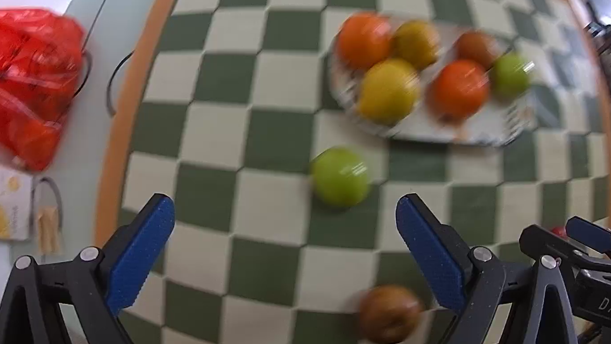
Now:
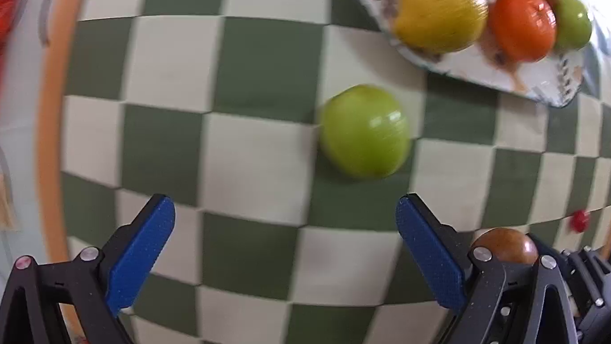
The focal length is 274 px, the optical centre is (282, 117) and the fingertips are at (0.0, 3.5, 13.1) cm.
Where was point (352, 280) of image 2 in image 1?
[343, 289]
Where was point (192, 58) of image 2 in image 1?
[229, 134]
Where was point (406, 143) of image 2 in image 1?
[366, 183]
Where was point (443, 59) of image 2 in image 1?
[395, 125]
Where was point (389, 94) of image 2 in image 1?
[356, 153]
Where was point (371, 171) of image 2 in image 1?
[344, 203]
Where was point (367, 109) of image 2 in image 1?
[337, 162]
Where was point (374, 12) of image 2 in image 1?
[344, 100]
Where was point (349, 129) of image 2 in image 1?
[325, 175]
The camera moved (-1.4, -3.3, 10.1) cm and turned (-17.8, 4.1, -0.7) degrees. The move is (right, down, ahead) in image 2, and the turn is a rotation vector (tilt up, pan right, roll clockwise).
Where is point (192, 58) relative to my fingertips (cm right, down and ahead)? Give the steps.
In image 1: (229, 134)
Lens distortion: too large to triangulate
Depth ≈ 19.7 cm
Right of the camera ≈ -6.8 cm
Down from the camera ≈ -4.5 cm
Offset = (right, down, depth) - fingertips = (-6.8, -4.5, 19.7) - (0.0, 3.5, 13.1) = (-6.8, -8.0, 6.6) cm
Would the fingertips close on that exact spot? no
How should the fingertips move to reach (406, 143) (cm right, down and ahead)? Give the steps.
In image 1: (366, 183)
Lens distortion: small
Corrected for the turn = (366, 183) rotated by (17.8, -4.1, 0.7) degrees = (343, 97)
Parallax in x = 343 - 406 = -63 px
Pixels from centre = 343 - 282 = 61 px
Depth = (focal length · move right - pixels from centre · move ahead) / parallax = (274 · (-1.4) - 61 · 10.1) / (-63) = (-383.6 - 616.1) / (-63) = -999.7 / (-63) = 15.9 cm
Right of the camera ≈ 7.8 cm
Down from the camera ≈ 1.6 cm
Offset = (right, down, depth) - fingertips = (7.8, 1.6, 15.9) - (0.0, 3.5, 13.1) = (7.8, -1.9, 2.8) cm
Would the fingertips close on that exact spot? no
